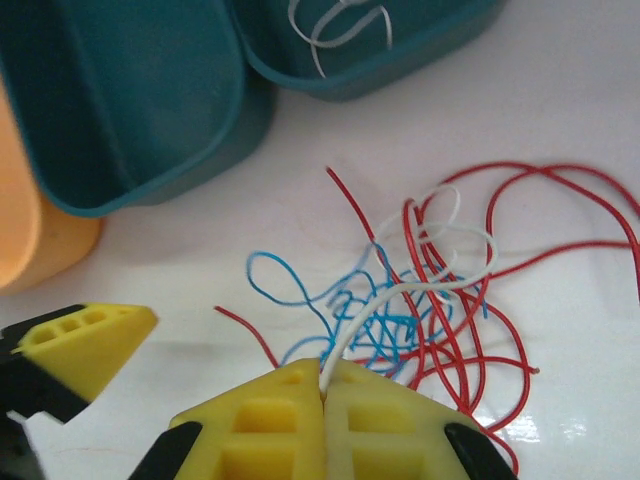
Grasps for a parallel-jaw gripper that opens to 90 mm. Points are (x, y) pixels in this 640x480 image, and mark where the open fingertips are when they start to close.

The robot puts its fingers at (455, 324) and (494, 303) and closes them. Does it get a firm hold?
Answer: No

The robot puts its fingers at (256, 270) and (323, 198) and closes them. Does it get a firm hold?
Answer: No

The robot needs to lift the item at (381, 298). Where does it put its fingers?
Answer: [[339, 288], [530, 387]]

